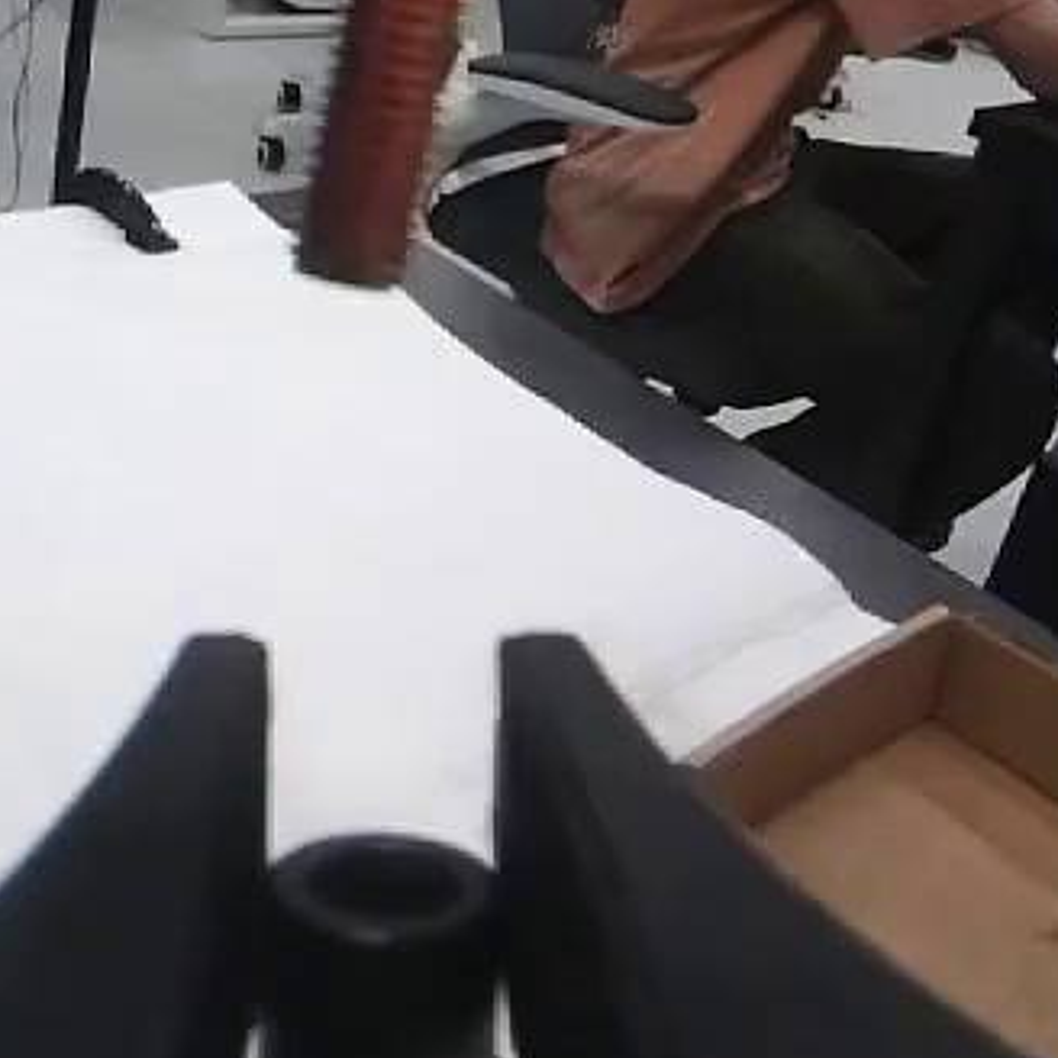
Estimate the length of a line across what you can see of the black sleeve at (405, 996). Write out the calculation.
True size ~ 1.5 cm
Edge pixels: (266, 996), (495, 996)
Size in pixels = 495 - 266 = 229 px
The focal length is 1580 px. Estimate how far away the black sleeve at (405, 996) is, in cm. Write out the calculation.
Distance from the camera = focal length * true size / size in pixels = 1580 * 1.5 / 229 = 10.3 cm
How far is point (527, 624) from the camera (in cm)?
54.0
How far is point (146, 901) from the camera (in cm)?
8.0
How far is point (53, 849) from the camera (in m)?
0.086
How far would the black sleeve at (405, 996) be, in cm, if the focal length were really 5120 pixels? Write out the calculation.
Distance from the camera = focal length * true size / size in pixels = 5120 * 1.5 / 229 = 33.5 cm
